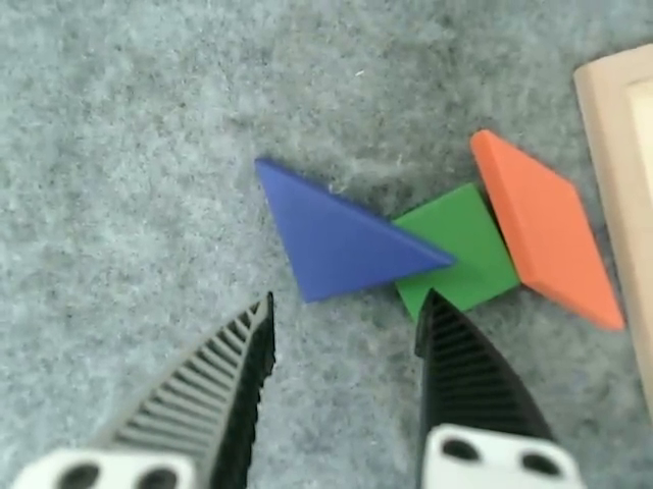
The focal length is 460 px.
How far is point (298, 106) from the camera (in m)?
0.15
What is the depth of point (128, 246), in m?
0.16
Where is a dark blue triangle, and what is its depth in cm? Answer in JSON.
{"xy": [333, 239], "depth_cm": 13.9}
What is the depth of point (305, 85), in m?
0.15
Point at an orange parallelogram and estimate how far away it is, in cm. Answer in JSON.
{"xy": [545, 229], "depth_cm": 13.6}
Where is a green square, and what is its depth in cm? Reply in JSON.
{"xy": [465, 255], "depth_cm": 14.2}
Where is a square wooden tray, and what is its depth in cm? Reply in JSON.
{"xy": [606, 131], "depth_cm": 14.1}
